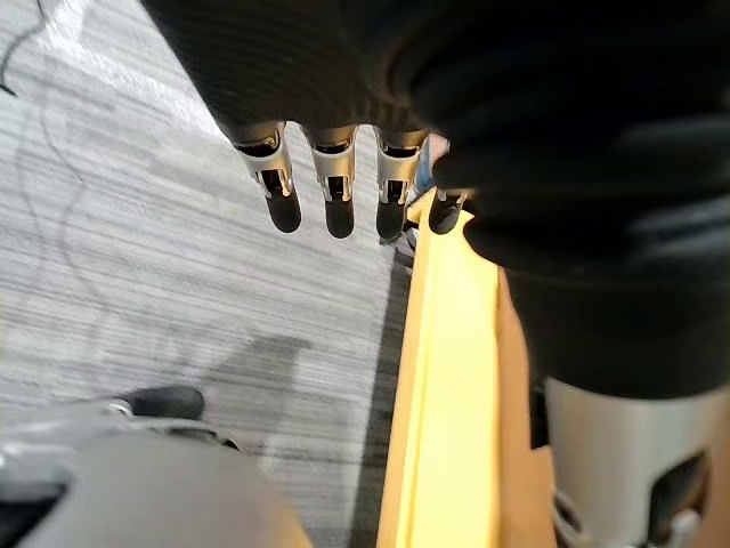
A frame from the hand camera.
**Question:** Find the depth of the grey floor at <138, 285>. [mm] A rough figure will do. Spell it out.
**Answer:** Five hundred fifty-three millimetres

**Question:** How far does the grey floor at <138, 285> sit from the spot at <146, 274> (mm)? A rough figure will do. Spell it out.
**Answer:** Twenty-one millimetres

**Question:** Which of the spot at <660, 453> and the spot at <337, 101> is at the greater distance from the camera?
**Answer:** The spot at <337, 101>

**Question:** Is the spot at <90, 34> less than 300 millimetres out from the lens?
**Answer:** No

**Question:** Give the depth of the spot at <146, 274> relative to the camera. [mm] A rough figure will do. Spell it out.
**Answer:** Five hundred sixty millimetres

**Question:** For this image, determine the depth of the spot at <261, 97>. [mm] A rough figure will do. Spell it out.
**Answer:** Seventy-one millimetres

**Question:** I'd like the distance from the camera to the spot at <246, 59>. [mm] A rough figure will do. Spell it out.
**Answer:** Sixty millimetres

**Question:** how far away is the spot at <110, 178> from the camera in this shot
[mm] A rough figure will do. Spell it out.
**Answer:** Five hundred seventy-four millimetres

